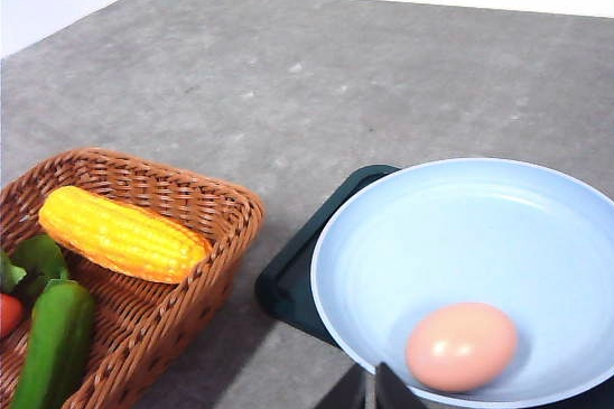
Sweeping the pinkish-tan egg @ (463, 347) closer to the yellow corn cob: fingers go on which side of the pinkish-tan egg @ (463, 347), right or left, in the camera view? right
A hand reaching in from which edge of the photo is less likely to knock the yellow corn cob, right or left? right
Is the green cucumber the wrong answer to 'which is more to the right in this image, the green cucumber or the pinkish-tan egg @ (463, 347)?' yes
